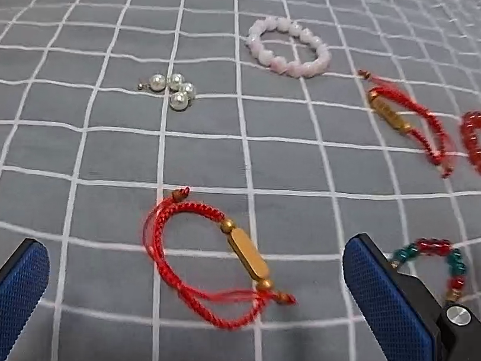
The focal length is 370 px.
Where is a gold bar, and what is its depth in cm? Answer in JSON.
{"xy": [239, 241], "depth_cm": 17.8}
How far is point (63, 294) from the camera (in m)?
0.161
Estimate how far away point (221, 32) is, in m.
0.292
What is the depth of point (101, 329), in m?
0.153
